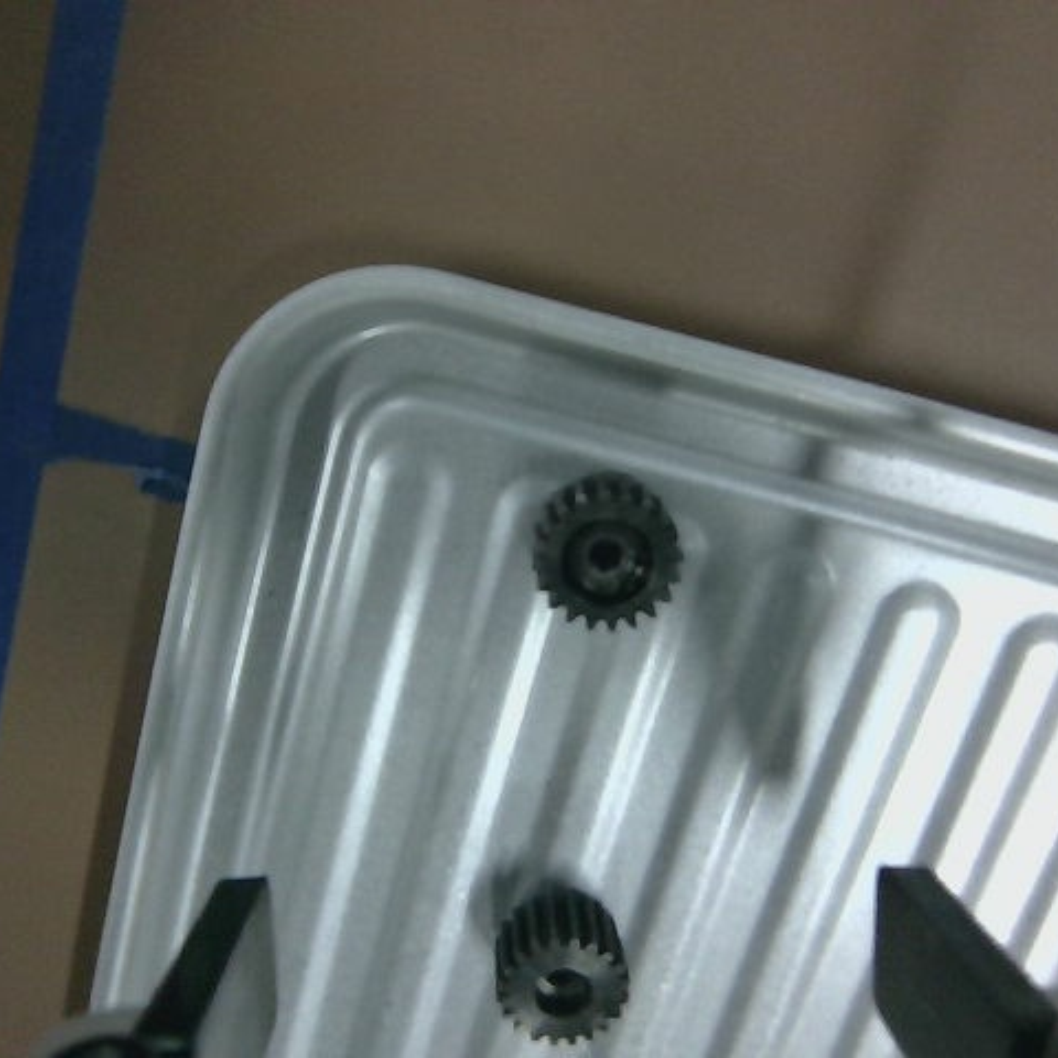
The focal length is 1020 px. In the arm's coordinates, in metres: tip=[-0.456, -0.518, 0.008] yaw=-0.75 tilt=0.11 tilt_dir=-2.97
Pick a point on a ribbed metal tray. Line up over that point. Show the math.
Ribbed metal tray: at (915, 655)
Going straight down, the gripper lands at: (569, 904)
Error right in the image: about 0.052 m
Error up in the image: about 0.039 m
Image right, in the arm's axes = (cos(yaw), sin(yaw)) = (cos(-0.75), sin(-0.75)) = (0.732, -0.682)
Image up, in the arm's axes = (-sin(yaw), cos(yaw)) = (0.682, 0.732)
Move = error right * image right + error up * image up = 0.052 * (0.732, -0.682) + 0.039 * (0.682, 0.732) = (0.065, -0.007) m
Target = tip + move = (-0.456, -0.518) + (0.065, -0.007) = (-0.391, -0.525) m
Length of the move = sqrt(0.065^2 + (-0.007)^2) = 0.065 m
Lined up before the move (within 0.02 m)? 0.065 >= 0.02, so no
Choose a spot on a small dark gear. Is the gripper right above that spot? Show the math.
Small dark gear: at (607, 556)
Going straight down, the gripper lands at: (569, 904)
Error right in the image: about 0.006 m
Error up in the image: about 0.056 m
Image right, in the arm's axes = (cos(yaw), sin(yaw)) = (cos(-0.75), sin(-0.75)) = (0.732, -0.682)
Image up, in the arm's axes = (-sin(yaw), cos(yaw)) = (0.682, 0.732)
Move = error right * image right + error up * image up = 0.006 * (0.732, -0.682) + 0.056 * (0.682, 0.732) = (0.043, 0.037) m
Target = tip + move = (-0.456, -0.518) + (0.043, 0.037) = (-0.413, -0.481) m
Length of the move = sqrt(0.043^2 + 0.037^2) = 0.057 m
Lined up (within 0.02 m)? 0.057 >= 0.02, so no
